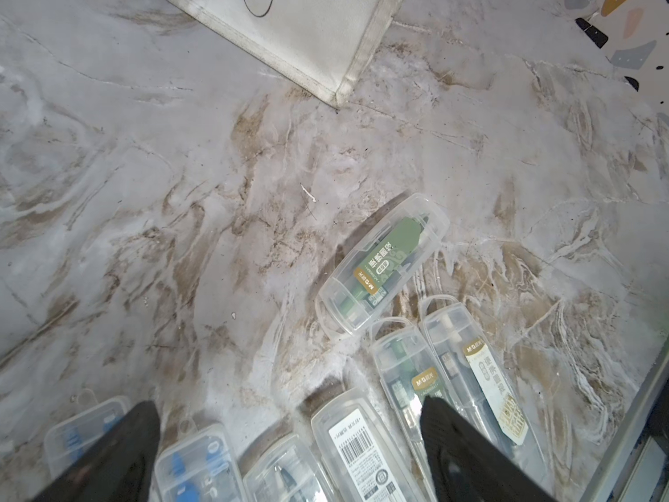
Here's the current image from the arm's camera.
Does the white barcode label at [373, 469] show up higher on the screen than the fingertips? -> no
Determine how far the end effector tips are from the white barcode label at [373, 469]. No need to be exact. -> 14 cm
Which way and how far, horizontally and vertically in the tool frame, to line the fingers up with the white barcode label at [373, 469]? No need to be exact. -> 5 cm right / 12 cm down
